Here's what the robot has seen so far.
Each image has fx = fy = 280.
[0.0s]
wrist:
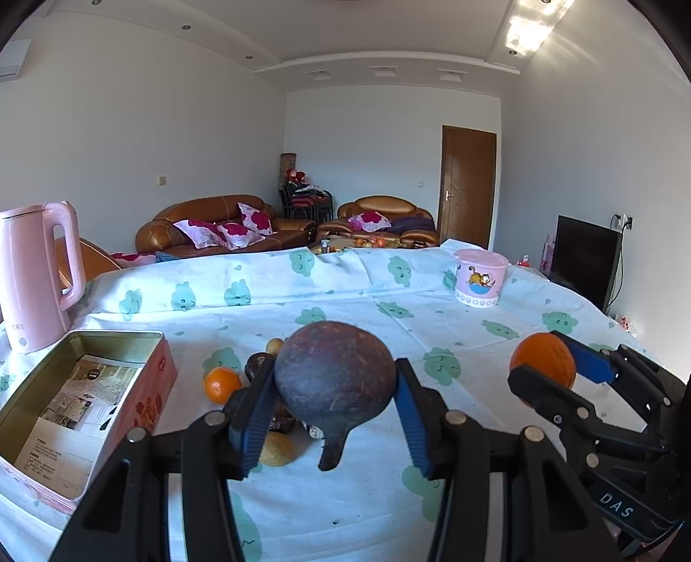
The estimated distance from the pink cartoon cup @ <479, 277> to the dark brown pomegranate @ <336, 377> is 0.41 m.
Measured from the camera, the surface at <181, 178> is 2.42 m away.
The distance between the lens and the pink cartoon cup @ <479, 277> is 0.43 m.
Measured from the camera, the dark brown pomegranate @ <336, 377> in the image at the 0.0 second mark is 0.09 m away.
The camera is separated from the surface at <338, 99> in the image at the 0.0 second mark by 3.88 m.
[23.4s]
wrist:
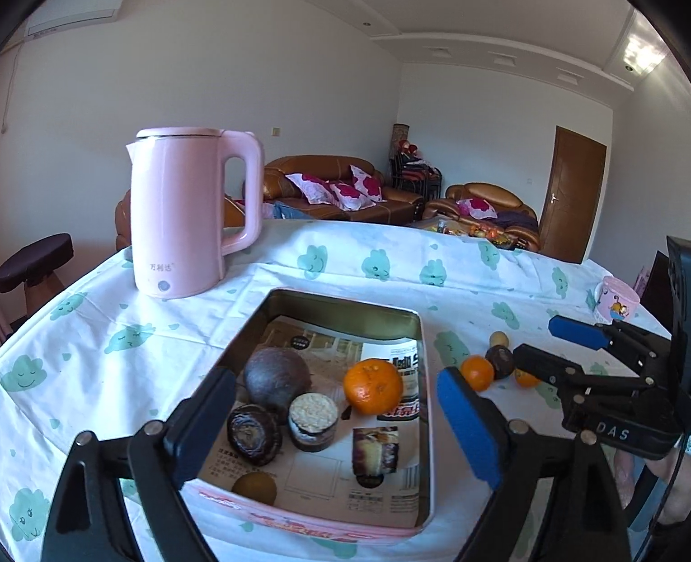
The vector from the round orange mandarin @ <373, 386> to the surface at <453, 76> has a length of 4.88 m.
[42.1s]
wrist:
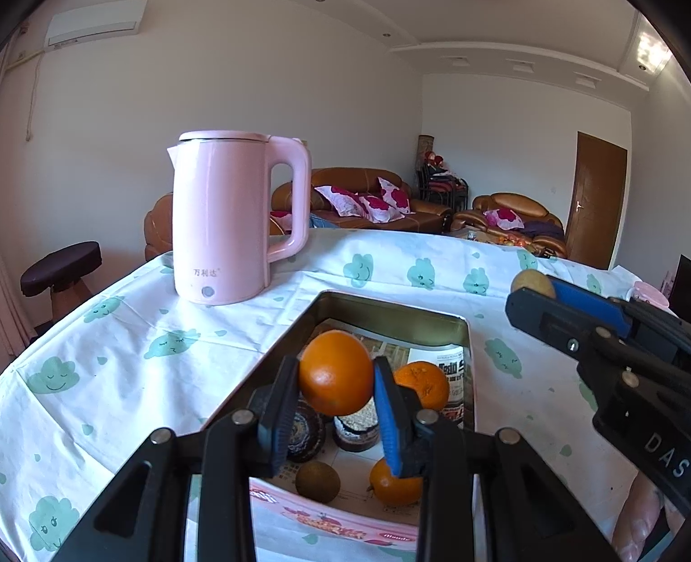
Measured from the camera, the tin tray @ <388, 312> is 0.27 m away.
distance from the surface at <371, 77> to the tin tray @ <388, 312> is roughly 3.77 m
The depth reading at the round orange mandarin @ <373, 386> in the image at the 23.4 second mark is 0.19 m.
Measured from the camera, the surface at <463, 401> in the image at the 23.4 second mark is 0.09 m away.
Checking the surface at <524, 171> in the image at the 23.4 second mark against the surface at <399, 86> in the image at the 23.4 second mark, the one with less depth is the surface at <524, 171> in the image at the 23.4 second mark.
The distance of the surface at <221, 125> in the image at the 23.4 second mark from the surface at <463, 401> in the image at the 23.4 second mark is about 2.55 m.
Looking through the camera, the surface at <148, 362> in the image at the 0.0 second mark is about 0.18 m away.
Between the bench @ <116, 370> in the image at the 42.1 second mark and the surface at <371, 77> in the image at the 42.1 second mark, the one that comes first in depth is the bench @ <116, 370> in the image at the 42.1 second mark.
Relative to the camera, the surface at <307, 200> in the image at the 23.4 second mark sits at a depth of 2.22 m.
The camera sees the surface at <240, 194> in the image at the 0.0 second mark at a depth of 3.18 m.
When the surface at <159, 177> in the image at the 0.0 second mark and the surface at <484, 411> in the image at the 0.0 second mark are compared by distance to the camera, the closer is the surface at <484, 411> in the image at the 0.0 second mark.
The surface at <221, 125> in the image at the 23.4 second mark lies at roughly 1.93 m from the camera.
